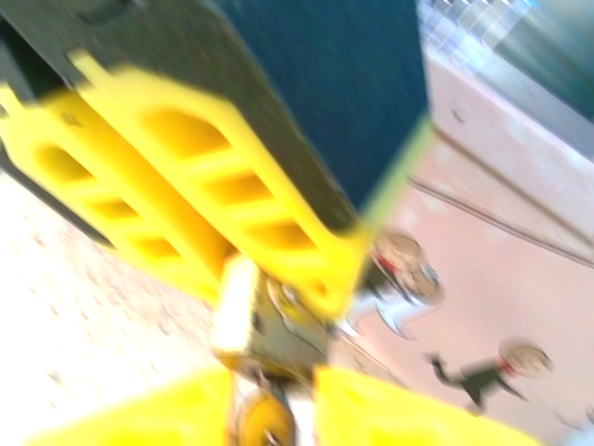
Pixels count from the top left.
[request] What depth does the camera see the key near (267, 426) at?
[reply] 90mm
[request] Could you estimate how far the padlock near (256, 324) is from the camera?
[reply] 85mm
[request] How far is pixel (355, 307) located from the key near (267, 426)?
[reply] 120mm
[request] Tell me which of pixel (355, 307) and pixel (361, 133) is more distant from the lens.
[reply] pixel (355, 307)
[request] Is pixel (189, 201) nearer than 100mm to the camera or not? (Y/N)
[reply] Y
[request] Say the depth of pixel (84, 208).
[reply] 88mm
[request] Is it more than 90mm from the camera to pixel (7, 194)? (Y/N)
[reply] Y
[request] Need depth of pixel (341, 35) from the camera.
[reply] 66mm
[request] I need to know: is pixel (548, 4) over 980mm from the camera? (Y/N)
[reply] N
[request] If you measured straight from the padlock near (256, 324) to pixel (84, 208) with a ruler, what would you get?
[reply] 36mm
